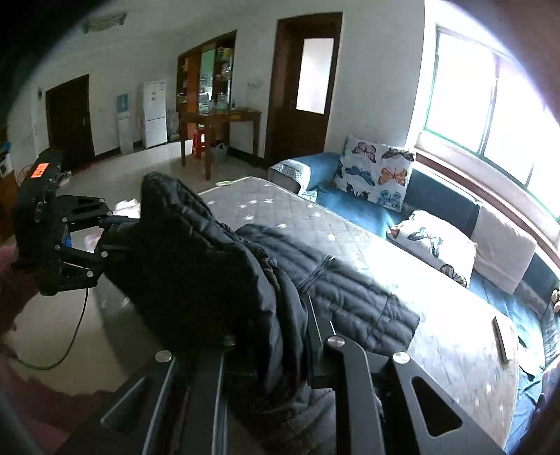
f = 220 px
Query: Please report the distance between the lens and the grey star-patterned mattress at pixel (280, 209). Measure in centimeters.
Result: 60.6 cm
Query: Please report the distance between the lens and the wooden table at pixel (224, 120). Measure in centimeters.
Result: 186.5 cm
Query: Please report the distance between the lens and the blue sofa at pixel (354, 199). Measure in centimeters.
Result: 137.9 cm
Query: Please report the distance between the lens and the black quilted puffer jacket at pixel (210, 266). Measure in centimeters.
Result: 9.7 cm
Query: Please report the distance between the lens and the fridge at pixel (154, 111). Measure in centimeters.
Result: 261.6 cm
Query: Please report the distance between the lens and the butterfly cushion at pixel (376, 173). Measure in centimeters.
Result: 131.0 cm
